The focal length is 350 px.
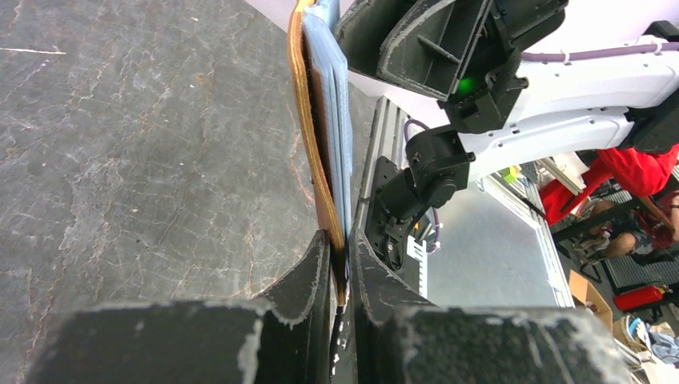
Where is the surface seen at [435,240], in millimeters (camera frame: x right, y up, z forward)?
(145, -76, 557)

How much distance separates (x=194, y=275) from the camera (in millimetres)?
307

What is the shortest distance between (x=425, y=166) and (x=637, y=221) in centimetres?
359.8

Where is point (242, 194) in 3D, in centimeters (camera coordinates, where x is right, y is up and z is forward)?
(-11.5, -0.2, 38.6)

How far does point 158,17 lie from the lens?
0.454 meters

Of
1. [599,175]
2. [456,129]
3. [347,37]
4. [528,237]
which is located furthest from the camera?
[599,175]

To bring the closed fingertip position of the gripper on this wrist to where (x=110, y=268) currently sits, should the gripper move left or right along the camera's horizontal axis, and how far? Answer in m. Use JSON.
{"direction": "left", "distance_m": 0.183}

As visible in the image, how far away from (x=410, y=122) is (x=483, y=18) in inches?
21.36

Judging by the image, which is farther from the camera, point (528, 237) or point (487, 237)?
point (528, 237)

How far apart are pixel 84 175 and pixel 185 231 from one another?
3.74 inches

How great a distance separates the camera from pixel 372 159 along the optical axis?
1.913ft

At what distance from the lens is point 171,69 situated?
420mm

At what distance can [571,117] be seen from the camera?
0.401 meters

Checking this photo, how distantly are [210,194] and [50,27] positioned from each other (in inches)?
9.23

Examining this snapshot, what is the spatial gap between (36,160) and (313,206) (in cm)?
27.1

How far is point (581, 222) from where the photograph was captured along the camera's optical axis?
3.121m

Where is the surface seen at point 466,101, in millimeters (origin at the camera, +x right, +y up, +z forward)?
(112, 85, 320)

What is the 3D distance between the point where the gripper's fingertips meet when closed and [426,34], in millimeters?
114

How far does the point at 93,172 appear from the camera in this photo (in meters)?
0.301

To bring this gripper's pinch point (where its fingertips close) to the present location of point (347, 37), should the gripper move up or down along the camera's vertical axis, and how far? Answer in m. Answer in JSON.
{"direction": "up", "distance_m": 0.093}

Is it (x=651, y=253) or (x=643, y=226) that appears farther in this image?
(x=651, y=253)

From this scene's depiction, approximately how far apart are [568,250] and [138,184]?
157.86 inches

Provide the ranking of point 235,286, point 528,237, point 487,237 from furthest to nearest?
1. point 528,237
2. point 487,237
3. point 235,286

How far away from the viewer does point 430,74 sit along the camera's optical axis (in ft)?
0.654

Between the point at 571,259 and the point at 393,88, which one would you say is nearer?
the point at 393,88

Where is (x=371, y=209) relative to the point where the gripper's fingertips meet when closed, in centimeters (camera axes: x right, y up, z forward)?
(3.9, -0.5, 34.9)

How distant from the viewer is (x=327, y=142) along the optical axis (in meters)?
0.105
